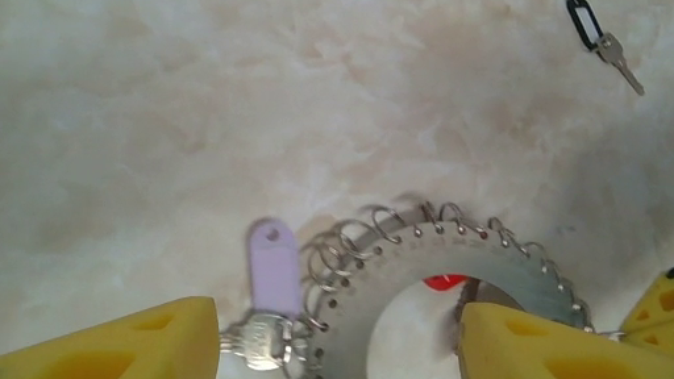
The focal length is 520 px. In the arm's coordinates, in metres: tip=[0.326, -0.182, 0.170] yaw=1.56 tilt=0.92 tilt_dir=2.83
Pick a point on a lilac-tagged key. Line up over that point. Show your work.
Lilac-tagged key: at (273, 245)
Going straight down, the gripper lands at: (211, 344)
Offset right in the picture ≈ 0.026 m
Offset up in the picture ≈ 0.046 m
Picture right, in the arm's axes = (cos(yaw), sin(yaw)) = (cos(1.56), sin(1.56)) = (0.011, 1.000)
Picture up, in the arm's axes = (-sin(yaw), cos(yaw)) = (-1.000, 0.011)
Move = offset right × picture right + offset up × picture up = 0.026 × (0.011, 1.000) + 0.046 × (-1.000, 0.011) = (-0.046, 0.027) m
Target = tip + move = (0.326, -0.182) + (-0.046, 0.027) = (0.280, -0.155) m
Length of the move = √((-0.046)² + 0.027²) = 0.053 m
Lined up before the move (within 0.02 m)? 0.053 ≥ 0.02, so no
